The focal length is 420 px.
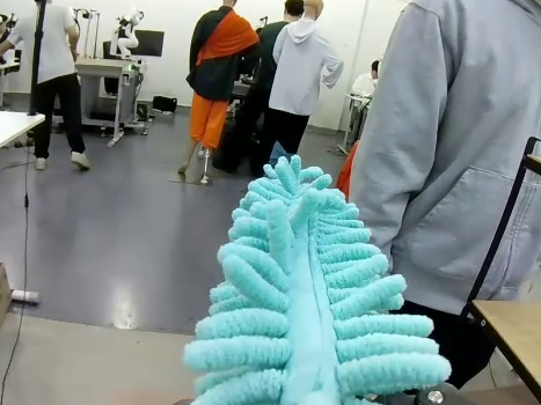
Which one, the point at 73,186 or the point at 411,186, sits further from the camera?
the point at 73,186

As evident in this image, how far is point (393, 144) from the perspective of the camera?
59.2cm

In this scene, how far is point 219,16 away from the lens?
127.98 inches

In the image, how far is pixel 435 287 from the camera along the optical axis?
0.660 metres

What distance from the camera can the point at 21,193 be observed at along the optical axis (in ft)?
9.949

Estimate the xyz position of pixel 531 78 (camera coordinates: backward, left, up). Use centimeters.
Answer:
(-54.2, -39.8, 20.1)

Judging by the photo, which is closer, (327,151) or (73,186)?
(73,186)

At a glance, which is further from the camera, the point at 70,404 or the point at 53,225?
the point at 53,225

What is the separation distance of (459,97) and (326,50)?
275.9 centimetres

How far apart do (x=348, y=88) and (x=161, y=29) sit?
9.748ft

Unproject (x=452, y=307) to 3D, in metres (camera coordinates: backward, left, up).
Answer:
(-0.664, -0.316, -0.178)

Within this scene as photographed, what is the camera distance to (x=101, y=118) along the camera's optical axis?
5.006 meters

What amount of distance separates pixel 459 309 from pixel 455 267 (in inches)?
3.55

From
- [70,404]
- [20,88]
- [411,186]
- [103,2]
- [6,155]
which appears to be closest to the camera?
[411,186]

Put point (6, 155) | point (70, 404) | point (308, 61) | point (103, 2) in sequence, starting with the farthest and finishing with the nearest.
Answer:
point (103, 2) > point (6, 155) > point (308, 61) > point (70, 404)

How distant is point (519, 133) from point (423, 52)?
197 millimetres

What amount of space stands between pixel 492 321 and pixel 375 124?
1.090ft

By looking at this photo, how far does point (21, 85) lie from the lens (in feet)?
19.250

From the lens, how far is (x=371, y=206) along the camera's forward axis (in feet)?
2.013

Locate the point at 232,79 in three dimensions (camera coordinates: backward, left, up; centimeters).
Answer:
(-357.8, 33.9, 108.9)

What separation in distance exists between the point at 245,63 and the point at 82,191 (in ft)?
6.064

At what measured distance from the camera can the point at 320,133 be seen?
646.3cm

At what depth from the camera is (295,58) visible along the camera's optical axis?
3145 mm
